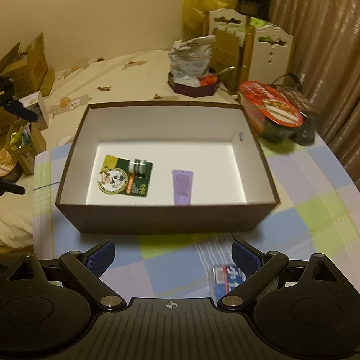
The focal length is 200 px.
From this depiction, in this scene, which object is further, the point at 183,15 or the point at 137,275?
the point at 183,15

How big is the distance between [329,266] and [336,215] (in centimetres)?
45.7

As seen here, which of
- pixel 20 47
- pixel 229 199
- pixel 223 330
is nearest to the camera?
pixel 223 330

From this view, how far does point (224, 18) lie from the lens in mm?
1161

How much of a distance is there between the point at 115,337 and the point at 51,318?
0.067ft

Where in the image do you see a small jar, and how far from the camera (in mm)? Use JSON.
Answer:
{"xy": [138, 167], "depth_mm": 414}

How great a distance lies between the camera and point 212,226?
0.331 meters

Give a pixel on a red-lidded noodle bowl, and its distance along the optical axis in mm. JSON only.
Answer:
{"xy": [272, 108], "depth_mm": 465}

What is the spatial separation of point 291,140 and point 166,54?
4.532ft

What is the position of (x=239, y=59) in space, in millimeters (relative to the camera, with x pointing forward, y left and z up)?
(1014, -354, 707)

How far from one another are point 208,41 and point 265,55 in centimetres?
34.0

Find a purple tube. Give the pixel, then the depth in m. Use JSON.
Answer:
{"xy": [183, 186], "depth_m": 0.411}

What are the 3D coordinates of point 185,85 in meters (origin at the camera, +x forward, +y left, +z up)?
(1.063, -0.034, 0.526)

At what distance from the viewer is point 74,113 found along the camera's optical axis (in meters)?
0.981

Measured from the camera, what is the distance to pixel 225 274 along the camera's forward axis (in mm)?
286

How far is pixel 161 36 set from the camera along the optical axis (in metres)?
1.413

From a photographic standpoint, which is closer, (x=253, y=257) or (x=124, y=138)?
(x=253, y=257)

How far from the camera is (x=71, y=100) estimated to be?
1064 millimetres

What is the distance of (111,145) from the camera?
47.3 cm

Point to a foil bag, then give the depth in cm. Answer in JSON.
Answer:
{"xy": [194, 77], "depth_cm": 110.7}

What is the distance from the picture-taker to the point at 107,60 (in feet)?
4.580

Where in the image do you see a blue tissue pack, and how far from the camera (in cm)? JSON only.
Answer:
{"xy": [225, 281], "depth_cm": 27.9}
